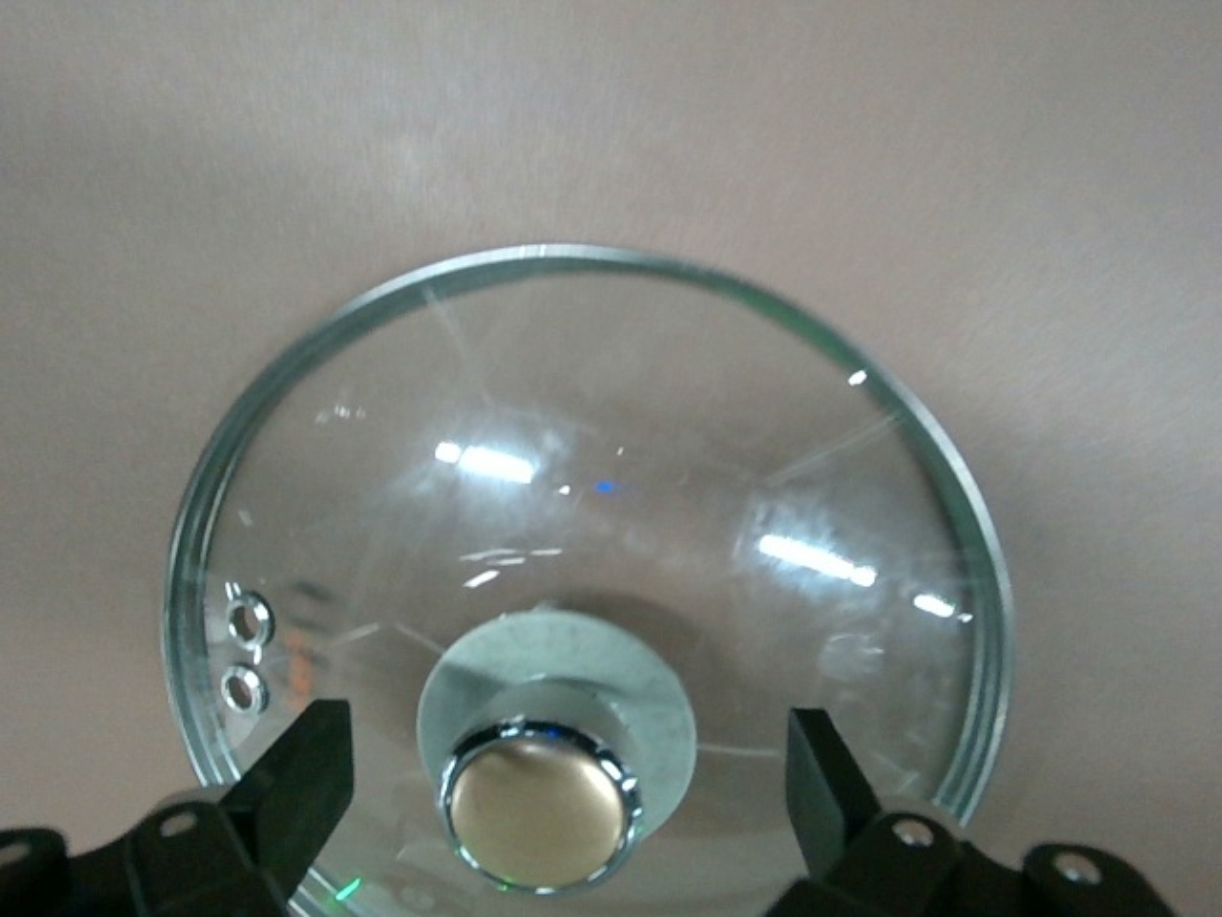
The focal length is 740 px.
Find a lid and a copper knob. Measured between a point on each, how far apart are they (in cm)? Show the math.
Lid: at (575, 438), depth ≈ 20.4 cm
Copper knob: at (543, 807), depth ≈ 16.0 cm
Difference across the image ≈ 8.2 cm
Depth difference = 20.4 - 16.0 = 4.4 cm
Straight-line distance = √(difference across the image² + depth difference²) = √(8.2² + 4.4²) = 9.3 cm
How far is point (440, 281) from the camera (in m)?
0.196
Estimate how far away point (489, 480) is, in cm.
20.7
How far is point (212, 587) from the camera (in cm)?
21.9
